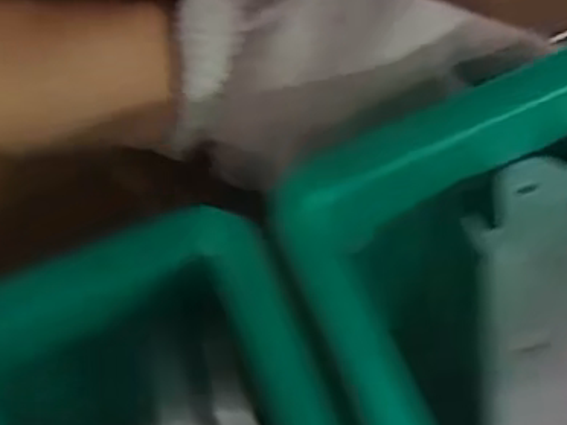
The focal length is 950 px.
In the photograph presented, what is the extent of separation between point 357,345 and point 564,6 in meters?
0.24

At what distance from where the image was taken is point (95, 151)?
1.240 ft

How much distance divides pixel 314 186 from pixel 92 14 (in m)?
0.12

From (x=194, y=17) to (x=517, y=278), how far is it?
0.15 meters

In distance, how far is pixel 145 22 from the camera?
0.34m

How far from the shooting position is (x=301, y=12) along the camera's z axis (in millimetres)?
334

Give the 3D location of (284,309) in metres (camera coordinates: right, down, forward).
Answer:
(0.000, 0.029, 0.281)

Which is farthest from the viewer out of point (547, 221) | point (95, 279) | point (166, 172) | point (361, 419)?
point (166, 172)

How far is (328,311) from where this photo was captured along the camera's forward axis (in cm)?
28.0

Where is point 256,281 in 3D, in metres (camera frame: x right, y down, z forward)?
(-0.008, 0.020, 0.283)

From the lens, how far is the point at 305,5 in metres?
0.33

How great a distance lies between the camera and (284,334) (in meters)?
0.28

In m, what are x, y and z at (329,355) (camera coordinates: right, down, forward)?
(0.013, 0.042, 0.277)

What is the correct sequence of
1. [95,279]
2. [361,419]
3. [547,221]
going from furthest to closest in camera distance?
1. [547,221]
2. [95,279]
3. [361,419]

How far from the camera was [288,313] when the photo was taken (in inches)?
11.04

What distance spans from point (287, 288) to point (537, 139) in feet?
0.40

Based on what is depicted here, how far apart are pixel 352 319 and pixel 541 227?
9.2cm

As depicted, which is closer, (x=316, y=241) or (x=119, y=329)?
(x=316, y=241)

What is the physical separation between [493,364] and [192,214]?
10.9cm

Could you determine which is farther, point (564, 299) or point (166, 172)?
point (166, 172)

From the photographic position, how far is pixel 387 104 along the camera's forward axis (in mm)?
330

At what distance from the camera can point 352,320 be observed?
27.9 centimetres

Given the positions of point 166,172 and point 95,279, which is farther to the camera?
point 166,172
